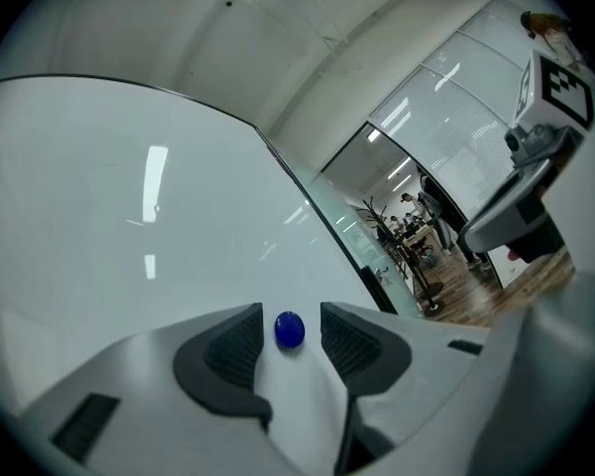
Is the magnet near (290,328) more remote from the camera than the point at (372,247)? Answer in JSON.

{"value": false}

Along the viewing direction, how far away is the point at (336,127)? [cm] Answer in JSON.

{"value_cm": 171.8}

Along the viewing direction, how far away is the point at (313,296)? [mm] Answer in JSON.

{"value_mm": 168}

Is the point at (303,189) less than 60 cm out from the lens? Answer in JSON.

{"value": true}

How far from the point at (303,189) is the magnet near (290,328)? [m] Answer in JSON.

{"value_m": 0.302}

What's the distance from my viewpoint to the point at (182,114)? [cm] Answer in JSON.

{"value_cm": 20.4}

